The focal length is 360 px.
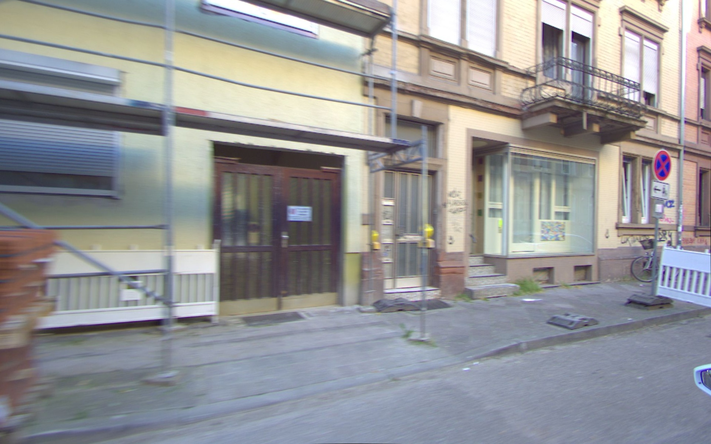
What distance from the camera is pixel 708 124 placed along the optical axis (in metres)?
12.7

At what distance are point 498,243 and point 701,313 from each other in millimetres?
3913

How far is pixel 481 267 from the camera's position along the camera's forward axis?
27.4 feet

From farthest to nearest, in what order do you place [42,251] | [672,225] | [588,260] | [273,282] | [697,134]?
[697,134], [672,225], [588,260], [273,282], [42,251]

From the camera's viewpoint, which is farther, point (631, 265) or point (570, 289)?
point (631, 265)

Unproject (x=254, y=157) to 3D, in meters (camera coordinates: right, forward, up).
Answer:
(-3.04, 10.72, 1.90)

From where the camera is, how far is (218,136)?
540cm

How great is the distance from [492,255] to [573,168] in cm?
402

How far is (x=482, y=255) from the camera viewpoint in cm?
872

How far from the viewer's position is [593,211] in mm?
9791

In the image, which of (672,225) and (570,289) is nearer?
(570,289)

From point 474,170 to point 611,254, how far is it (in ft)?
15.4

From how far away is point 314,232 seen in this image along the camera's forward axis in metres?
7.66

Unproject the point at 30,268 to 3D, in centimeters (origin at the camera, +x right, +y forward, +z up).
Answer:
(-243, 270, -31)

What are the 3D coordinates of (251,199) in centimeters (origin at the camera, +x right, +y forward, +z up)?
(-171, 585, 39)

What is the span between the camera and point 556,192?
34.2 feet

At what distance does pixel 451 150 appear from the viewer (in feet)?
24.5

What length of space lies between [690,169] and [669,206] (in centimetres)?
180

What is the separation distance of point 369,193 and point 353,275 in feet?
4.78

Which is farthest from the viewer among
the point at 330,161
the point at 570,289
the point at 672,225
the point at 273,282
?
the point at 672,225

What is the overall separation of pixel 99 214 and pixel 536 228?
949cm

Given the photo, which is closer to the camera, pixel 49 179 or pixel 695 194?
pixel 49 179

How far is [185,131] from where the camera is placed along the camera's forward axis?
5209mm
